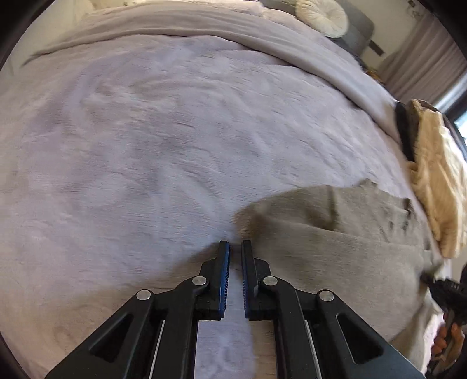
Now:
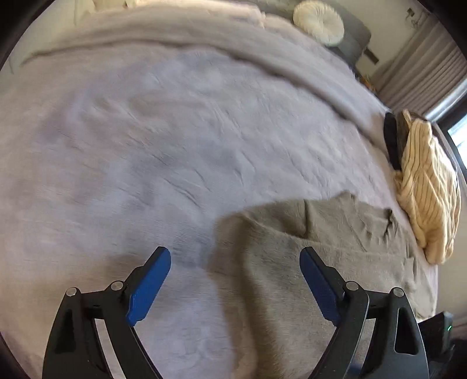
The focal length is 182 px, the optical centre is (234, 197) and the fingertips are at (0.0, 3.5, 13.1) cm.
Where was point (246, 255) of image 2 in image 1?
[266, 250]
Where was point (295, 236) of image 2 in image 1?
[319, 227]
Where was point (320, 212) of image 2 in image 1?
[345, 200]
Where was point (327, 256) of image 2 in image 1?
[352, 248]
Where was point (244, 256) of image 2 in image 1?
[265, 251]
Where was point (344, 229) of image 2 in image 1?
[369, 219]
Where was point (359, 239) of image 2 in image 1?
[383, 230]
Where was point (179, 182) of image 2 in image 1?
[189, 165]
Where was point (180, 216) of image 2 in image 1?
[191, 205]
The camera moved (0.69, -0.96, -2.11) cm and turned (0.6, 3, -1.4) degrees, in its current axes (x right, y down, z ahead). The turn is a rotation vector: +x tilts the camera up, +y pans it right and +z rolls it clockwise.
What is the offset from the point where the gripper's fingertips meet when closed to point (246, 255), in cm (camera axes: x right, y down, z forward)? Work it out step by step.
In image 1: (266, 250)
Lens distortion: small
Corrected for the turn = (266, 250) rotated by (-0.6, -3, 1.4) degrees = (255, 252)
Shift in x = 255 − 246 = 9 px, too small to triangulate
Depth ≈ 14.0 cm
Right of the camera ≈ 1.0 cm
Down from the camera ≈ 4.6 cm
Offset = (right, down, depth) − fingertips = (1.0, 4.6, 14.0) − (0.0, 3.5, 13.1) = (1.0, 1.1, 0.9) cm
Between the fingers? maybe
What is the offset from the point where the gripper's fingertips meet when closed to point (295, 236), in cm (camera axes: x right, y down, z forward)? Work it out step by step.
In image 1: (319, 227)
Lens distortion: too large to triangulate
Depth ≈ 16.0 cm
Right of the camera ≈ 5.7 cm
Down from the camera ≈ 3.6 cm
Offset = (right, down, depth) − fingertips = (5.7, 3.6, 16.0) − (0.0, 3.5, 13.1) = (5.7, 0.1, 2.9) cm
Between the fingers? no
